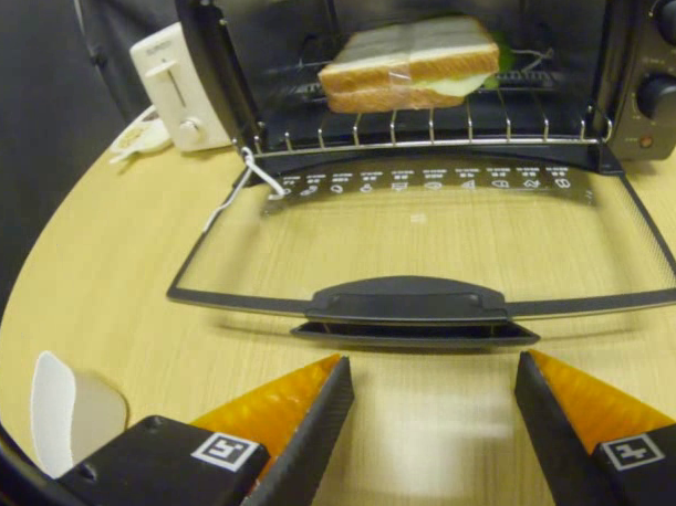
Point <604, 317> sits 14.4 cm from the camera.
The black toaster oven at <661, 58> appears at a camera distance of 11.0 cm.
The distance of the black toaster oven at <661, 58> from the wrapped sandwich at <409, 65> is about 16.0 cm.
The camera is separated from point <180, 180> by 32.6 cm.
Between point <237, 94> and the white toaster at <176, 84>, the nearer to the camera turns out to be point <237, 94>.
